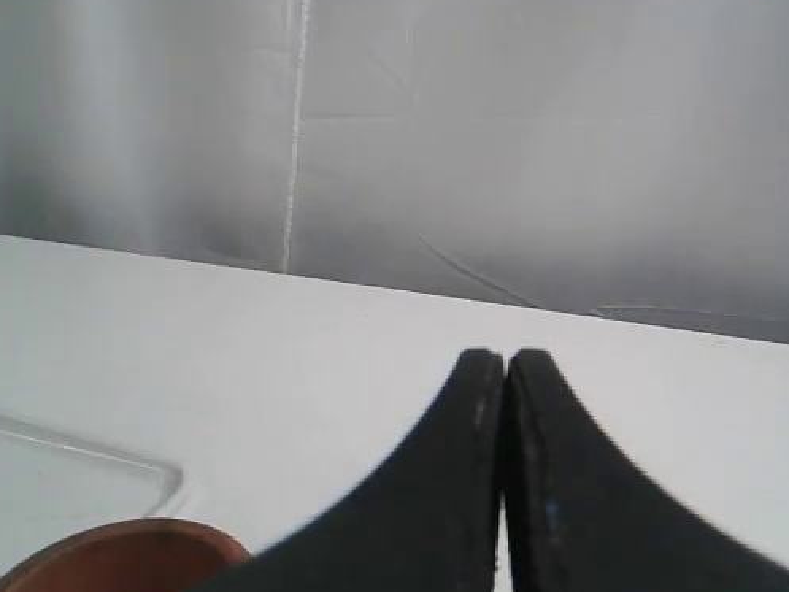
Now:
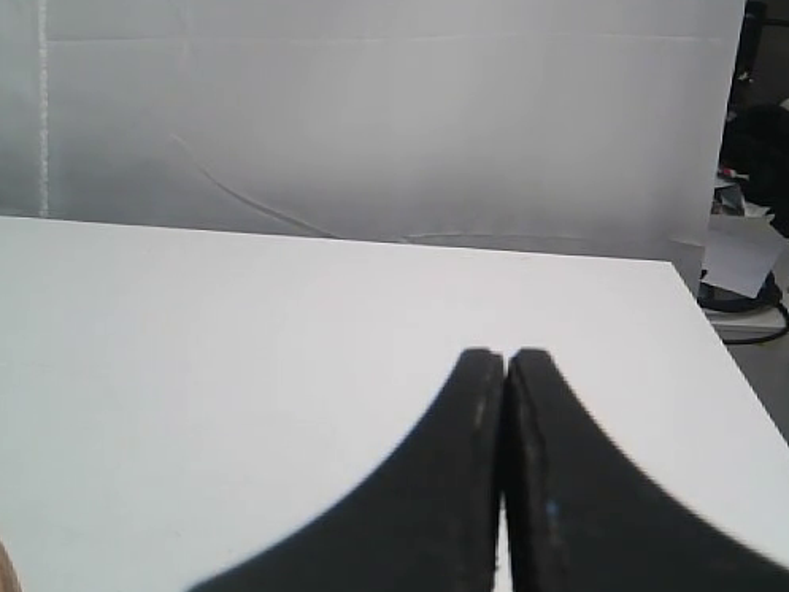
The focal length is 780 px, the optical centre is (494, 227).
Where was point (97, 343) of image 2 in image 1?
[330, 395]
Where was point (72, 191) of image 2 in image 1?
[308, 248]
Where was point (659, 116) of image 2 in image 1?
out of view
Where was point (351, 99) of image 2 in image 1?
[555, 174]
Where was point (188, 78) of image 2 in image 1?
[411, 153]
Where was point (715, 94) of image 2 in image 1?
out of view
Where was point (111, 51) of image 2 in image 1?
[350, 129]
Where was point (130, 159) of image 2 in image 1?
[358, 223]
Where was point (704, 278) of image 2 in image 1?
out of view
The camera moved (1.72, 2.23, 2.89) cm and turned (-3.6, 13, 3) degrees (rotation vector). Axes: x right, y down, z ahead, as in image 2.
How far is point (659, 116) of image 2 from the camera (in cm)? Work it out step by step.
Same point in image 1: out of view, so can't triangulate
Estimated depth ≈ 82.0 cm
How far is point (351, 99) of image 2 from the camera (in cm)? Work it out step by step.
Same point in image 1: (555, 174)
Lens distortion: small
Without the rotation = (555, 174) rotated by (3.6, -13, -3) degrees = (373, 125)
Disparity in y = 125 - 99 = 26 px
Pixels from centre = 125 - 227 = -102 px
Depth = (focal length · move down - pixels from centre · move ahead) / disparity = (780 · 2.23 - (-102) · 2.89) / 26 = (1739.4 - (-294.78)) / 26 = 2034.18 / 26 = 78.2 cm
